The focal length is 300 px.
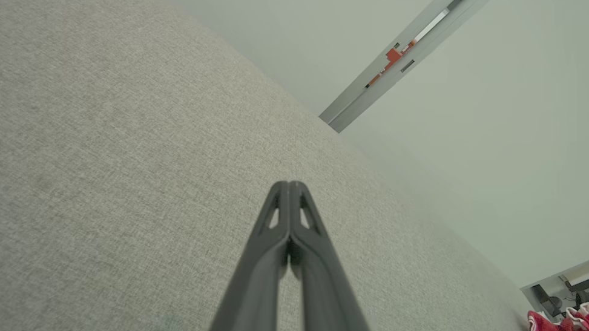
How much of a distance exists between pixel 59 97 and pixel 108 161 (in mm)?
56

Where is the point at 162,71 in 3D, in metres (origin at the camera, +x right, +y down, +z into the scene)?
(-0.120, -0.086, 0.263)

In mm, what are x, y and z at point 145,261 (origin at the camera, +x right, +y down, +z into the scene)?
(-82, 53, 156)

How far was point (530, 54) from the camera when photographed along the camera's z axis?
2.161ft

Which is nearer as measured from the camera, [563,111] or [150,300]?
[150,300]

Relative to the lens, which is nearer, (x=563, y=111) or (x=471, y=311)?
(x=471, y=311)

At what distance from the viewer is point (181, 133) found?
9.02 inches

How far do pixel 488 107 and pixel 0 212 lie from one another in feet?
2.869

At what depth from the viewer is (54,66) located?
192mm

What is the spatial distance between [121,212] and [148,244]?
2.4 centimetres

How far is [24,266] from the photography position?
0.400 feet

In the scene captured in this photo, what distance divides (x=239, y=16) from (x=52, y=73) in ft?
1.815

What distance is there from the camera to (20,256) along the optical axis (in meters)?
0.123

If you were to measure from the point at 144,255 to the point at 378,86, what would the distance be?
2.250 feet

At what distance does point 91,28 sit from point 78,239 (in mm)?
197

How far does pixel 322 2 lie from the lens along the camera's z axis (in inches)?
25.11

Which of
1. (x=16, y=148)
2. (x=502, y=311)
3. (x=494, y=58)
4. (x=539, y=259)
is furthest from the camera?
(x=539, y=259)

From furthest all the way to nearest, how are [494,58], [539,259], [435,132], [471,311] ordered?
[539,259], [435,132], [494,58], [471,311]

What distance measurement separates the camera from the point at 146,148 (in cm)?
19.9

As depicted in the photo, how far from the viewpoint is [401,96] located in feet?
2.422

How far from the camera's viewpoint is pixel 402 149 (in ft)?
2.685

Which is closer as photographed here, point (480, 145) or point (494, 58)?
point (494, 58)

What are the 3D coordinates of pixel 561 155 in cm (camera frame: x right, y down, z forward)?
(70.1, -2.7, 78.4)
